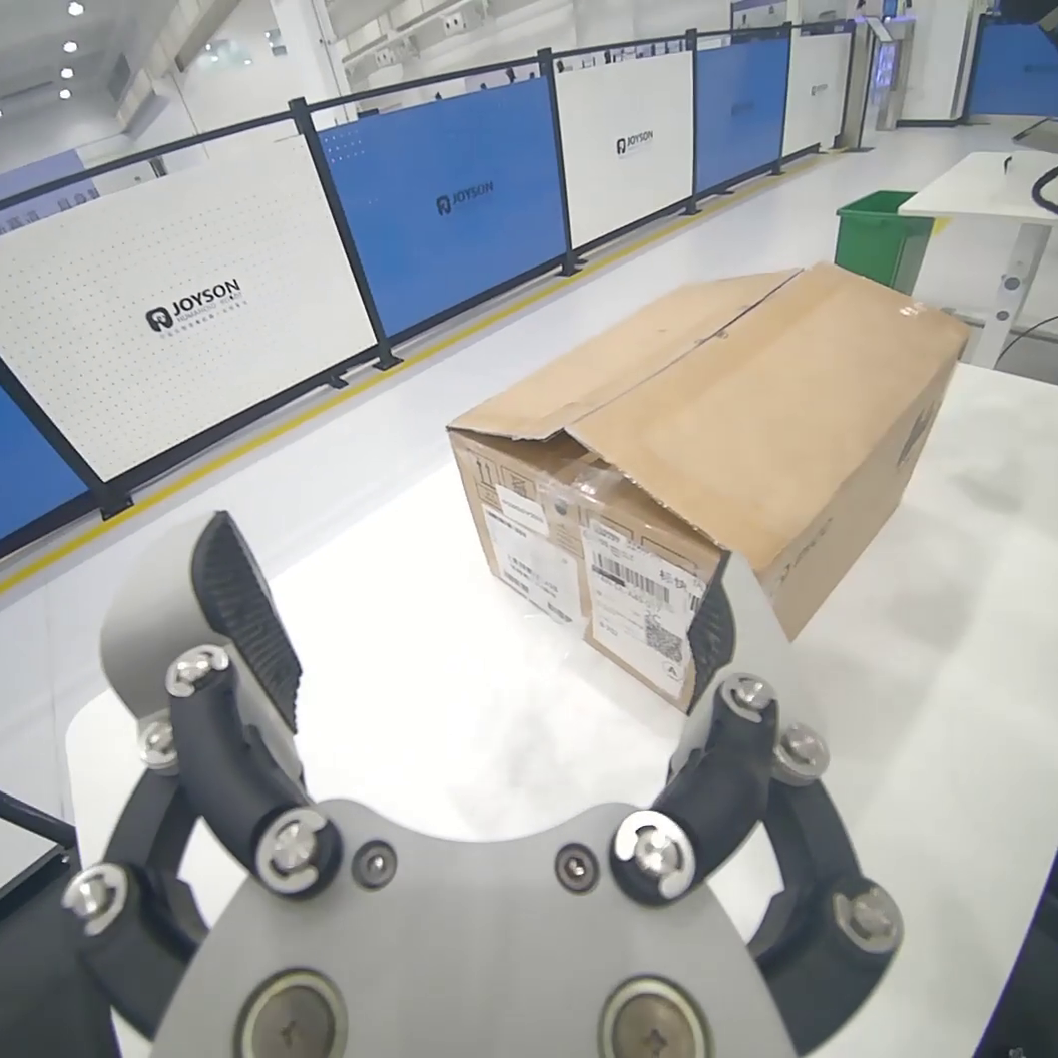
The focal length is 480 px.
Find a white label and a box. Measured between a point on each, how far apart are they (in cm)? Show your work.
White label: at (534, 567), depth ≈ 36.4 cm
Box: at (761, 417), depth ≈ 26.7 cm
Offset in the image plane ≈ 14.8 cm
Depth offset = 36.4 − 26.7 = 9.7 cm
Total distance = √(offset in the image plane² + depth offset²) = √(14.8² + 9.7²) = 17.7 cm
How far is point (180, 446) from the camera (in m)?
2.199
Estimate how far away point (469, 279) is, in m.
2.695
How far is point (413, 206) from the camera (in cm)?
235.3
